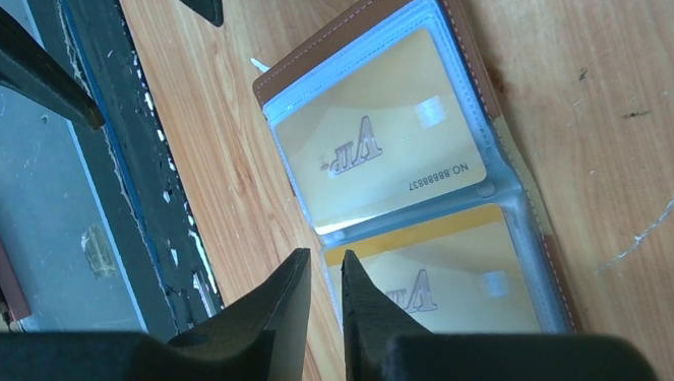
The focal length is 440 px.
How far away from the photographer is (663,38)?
11.6 centimetres

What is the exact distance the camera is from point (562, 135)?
0.449 feet

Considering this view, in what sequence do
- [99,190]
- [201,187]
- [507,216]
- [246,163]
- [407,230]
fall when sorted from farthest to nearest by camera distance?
[99,190] > [201,187] > [246,163] > [407,230] > [507,216]

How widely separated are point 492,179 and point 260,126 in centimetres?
12.3

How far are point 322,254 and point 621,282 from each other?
0.116m

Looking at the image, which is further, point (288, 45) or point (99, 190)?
point (99, 190)

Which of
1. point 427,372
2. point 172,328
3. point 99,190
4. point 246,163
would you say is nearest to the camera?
point 427,372

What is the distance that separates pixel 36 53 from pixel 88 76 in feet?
0.773

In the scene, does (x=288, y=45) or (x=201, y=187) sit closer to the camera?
(x=288, y=45)

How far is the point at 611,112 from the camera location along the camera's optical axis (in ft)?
0.417

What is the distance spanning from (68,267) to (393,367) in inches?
19.90

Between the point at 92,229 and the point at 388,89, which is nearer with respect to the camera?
the point at 388,89

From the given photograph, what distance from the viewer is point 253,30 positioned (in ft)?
0.688

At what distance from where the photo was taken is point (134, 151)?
311 millimetres

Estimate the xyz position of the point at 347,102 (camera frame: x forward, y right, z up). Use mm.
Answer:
(169, 4, 34)

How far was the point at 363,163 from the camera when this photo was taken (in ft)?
0.561

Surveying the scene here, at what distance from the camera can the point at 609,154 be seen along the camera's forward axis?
13.0cm

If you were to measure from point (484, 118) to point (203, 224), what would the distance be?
19.5 centimetres

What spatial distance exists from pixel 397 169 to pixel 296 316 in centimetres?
7.4

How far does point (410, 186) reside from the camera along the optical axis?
0.526 ft

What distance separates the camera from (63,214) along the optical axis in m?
0.418

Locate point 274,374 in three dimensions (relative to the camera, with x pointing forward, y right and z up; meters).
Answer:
(0.077, -0.011, -0.033)

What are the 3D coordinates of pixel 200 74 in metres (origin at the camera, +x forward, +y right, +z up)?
(0.242, -0.075, 0.064)
